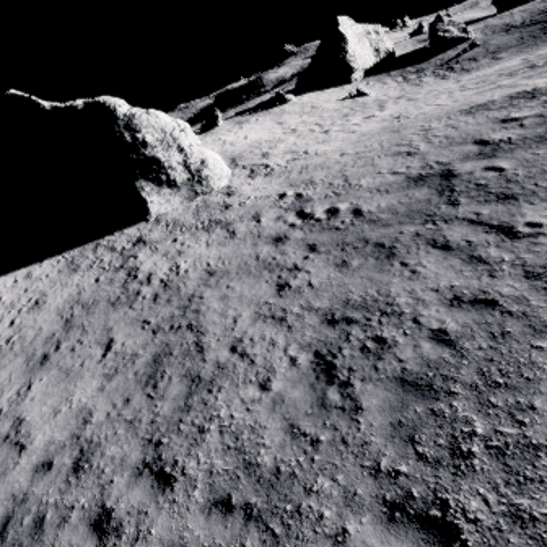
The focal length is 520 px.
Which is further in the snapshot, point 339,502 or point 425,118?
point 425,118

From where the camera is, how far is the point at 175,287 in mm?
15075

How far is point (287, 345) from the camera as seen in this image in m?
10.4

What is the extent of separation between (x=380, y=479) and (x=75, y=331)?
10379mm

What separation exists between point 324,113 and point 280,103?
9592 millimetres

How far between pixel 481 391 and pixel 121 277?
1264 cm

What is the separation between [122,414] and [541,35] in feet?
164

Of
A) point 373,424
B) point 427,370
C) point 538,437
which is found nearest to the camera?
point 538,437

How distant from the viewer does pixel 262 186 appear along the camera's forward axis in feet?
71.5

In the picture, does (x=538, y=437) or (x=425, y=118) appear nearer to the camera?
(x=538, y=437)

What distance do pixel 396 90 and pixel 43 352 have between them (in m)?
44.1

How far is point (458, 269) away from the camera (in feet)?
34.0

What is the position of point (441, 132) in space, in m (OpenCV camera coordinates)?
(6.33, -5.46, 19.77)

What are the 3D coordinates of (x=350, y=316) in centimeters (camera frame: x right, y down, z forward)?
(143, 74, 1042)

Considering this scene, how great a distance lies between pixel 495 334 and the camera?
8.35 meters

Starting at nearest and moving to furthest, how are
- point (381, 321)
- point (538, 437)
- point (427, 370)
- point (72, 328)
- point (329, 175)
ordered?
point (538, 437)
point (427, 370)
point (381, 321)
point (72, 328)
point (329, 175)

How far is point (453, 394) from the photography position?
25.1 feet

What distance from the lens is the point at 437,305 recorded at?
961 cm

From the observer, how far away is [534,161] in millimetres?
13378

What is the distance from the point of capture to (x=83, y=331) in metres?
14.5

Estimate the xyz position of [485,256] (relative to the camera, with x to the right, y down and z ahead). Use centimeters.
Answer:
(399, -42, 1037)

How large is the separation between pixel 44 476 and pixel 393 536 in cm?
631

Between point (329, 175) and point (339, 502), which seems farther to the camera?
point (329, 175)
